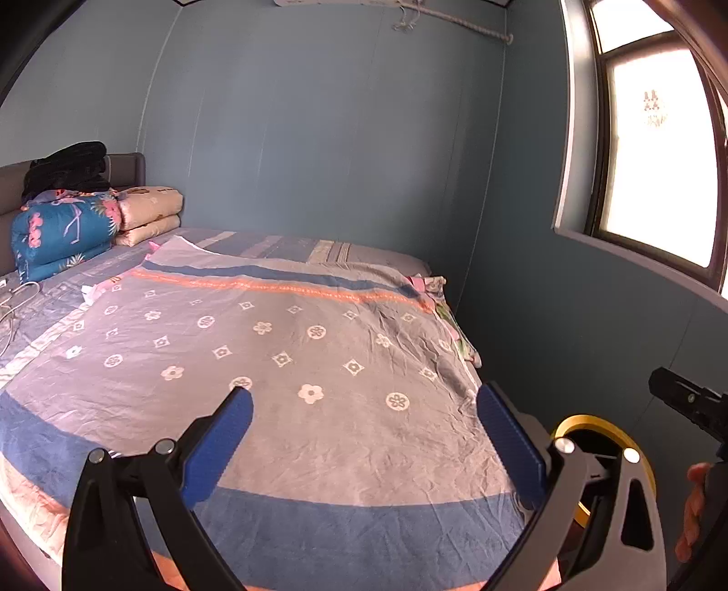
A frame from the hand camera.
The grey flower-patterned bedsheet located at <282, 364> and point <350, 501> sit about 317 mm from each other.
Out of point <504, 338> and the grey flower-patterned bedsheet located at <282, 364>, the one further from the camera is point <504, 338>.
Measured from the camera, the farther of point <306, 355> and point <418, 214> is point <418, 214>.
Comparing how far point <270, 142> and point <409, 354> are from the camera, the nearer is point <409, 354>.
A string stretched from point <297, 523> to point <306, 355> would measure 363 mm.
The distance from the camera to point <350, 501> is 295 mm.
